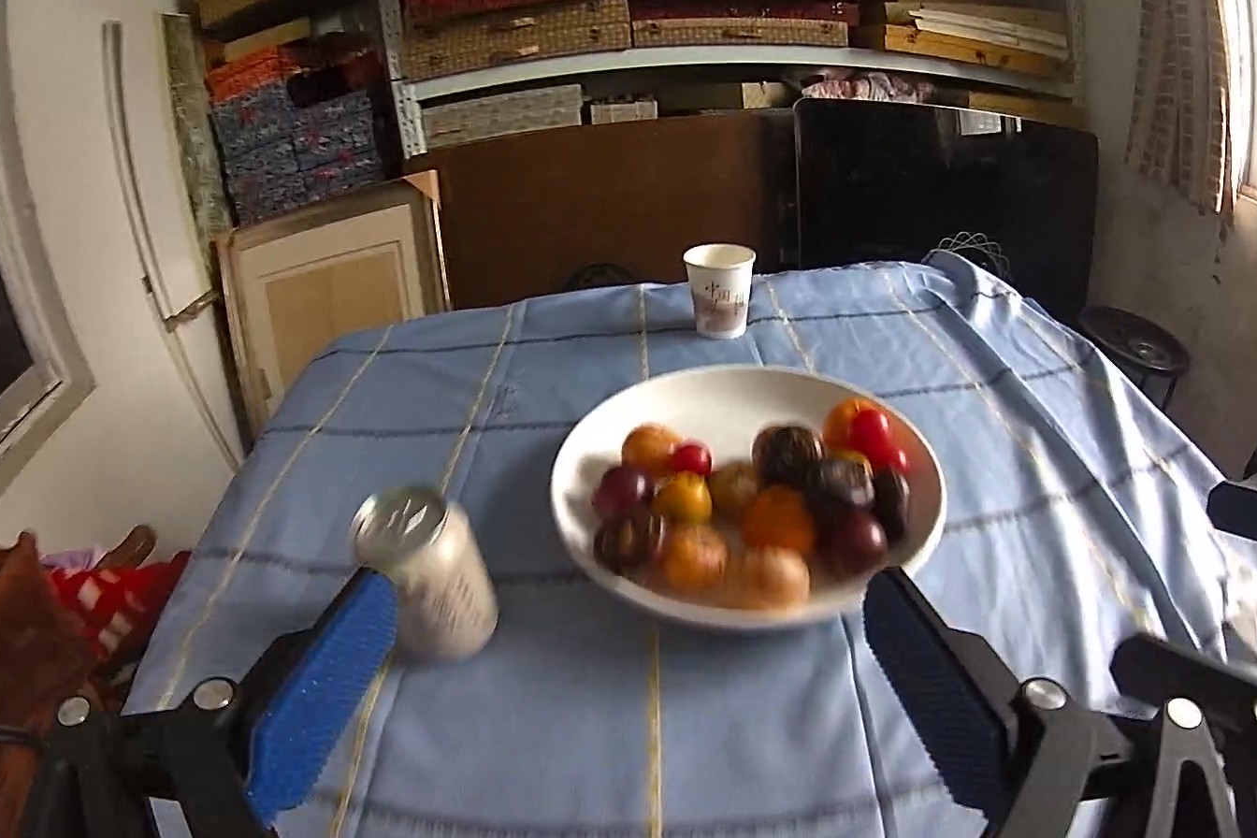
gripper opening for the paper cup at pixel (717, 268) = 6.0 centimetres
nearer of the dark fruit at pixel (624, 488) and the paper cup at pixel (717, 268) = The dark fruit
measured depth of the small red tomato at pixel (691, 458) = 36.5 centimetres
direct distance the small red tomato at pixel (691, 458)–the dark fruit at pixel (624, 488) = 4.8 centimetres
